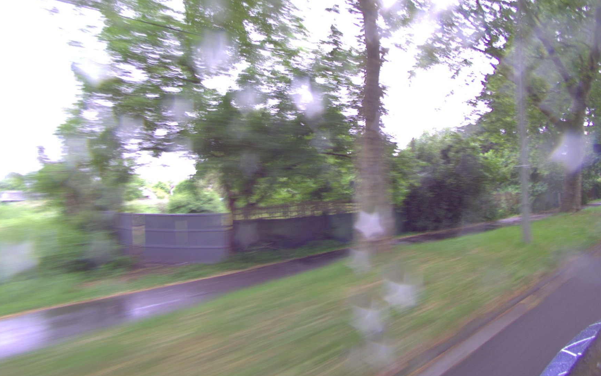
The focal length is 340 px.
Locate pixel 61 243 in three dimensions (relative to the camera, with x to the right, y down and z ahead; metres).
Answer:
(-7.28, 1.61, 10.44)

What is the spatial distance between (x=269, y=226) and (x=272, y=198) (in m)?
7.68

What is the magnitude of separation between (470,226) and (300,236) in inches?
422

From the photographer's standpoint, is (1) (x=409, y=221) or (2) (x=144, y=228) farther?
(1) (x=409, y=221)

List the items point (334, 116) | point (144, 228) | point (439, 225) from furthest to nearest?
1. point (439, 225)
2. point (144, 228)
3. point (334, 116)

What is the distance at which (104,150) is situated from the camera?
10524mm

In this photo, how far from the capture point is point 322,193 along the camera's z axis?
57.6 ft

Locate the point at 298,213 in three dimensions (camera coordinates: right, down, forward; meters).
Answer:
(-0.09, 1.03, 14.42)

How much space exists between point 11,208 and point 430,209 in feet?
112

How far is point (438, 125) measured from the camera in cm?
4195

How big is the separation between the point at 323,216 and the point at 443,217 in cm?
811

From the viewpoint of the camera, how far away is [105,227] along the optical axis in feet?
48.0

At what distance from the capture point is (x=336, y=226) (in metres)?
14.4

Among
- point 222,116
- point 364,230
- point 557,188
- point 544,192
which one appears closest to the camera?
point 364,230

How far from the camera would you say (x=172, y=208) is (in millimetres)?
31455

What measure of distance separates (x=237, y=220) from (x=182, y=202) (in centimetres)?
2042

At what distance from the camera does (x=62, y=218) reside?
15441 mm

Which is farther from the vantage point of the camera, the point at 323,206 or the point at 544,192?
the point at 544,192

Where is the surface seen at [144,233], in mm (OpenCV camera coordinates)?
(-6034, 1668, 13251)

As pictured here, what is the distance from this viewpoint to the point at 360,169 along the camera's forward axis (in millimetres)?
6688

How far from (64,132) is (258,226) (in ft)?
23.9

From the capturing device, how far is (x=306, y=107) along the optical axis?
460 inches

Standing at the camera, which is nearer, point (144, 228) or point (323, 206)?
point (144, 228)
